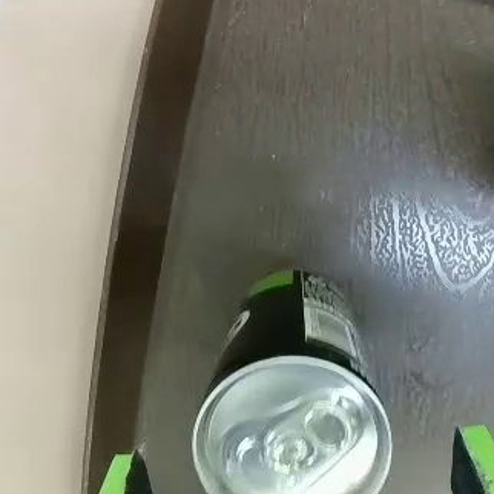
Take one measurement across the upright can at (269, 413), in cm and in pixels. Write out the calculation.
True span: about 4.8 cm
Opposite edges: (192, 441), (366, 378)
Apparent span = sqrt((366 - 192)^2 + (441 - 378)^2) = 185 px
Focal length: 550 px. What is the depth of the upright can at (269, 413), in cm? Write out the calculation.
Distance from the camera = focal length * true span / apparent span = 550 * 4.8 / 185 = 14.3 cm
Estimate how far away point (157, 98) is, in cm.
21.4
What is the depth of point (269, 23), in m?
0.219
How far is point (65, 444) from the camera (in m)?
0.278
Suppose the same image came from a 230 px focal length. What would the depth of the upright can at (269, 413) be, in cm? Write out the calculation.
Distance from the camera = focal length * true span / apparent span = 230 * 4.8 / 185 = 6.0 cm
